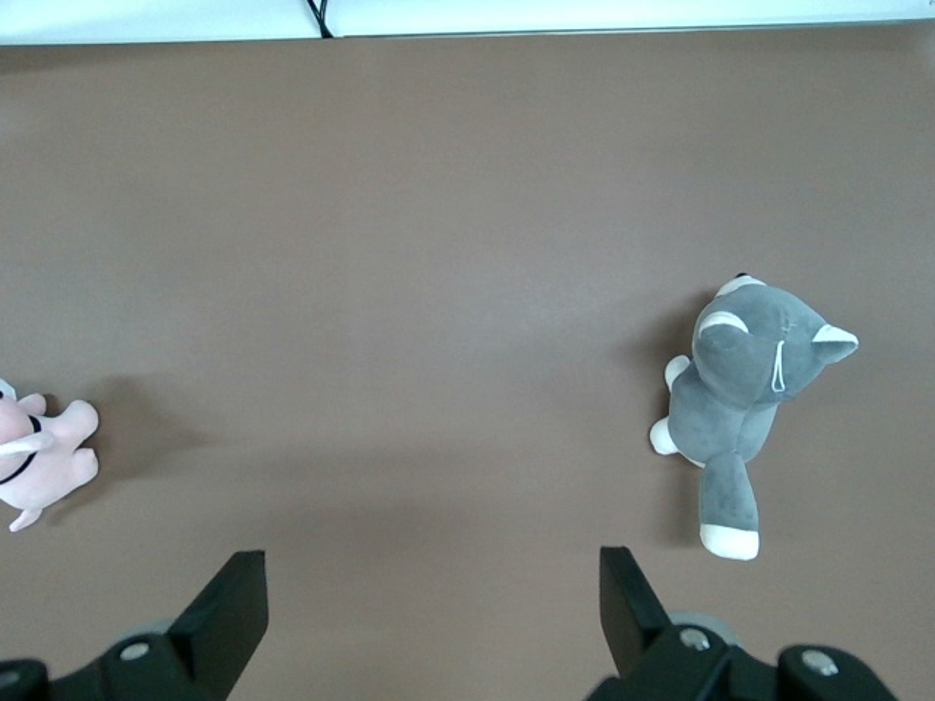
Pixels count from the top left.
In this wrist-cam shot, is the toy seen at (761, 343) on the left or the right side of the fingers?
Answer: right
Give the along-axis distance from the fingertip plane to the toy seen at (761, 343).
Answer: 33.3 centimetres
